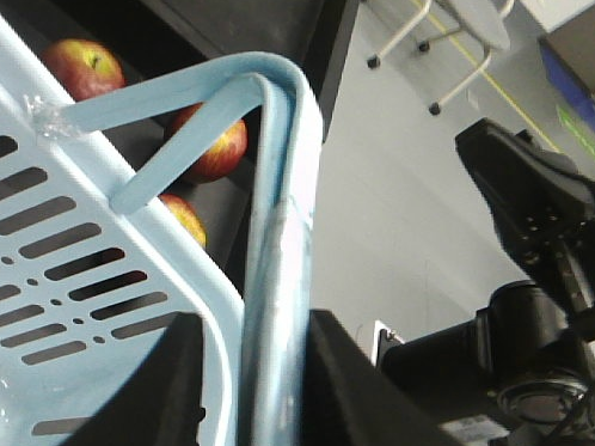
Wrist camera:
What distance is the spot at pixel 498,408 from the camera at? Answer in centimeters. 45.6 cm
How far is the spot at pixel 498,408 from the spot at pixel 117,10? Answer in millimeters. 485 mm
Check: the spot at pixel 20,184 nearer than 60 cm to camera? Yes
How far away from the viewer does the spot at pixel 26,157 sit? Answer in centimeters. 22.2 cm
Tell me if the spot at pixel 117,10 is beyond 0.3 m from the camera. Yes
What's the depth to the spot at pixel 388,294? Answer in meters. 1.865 m
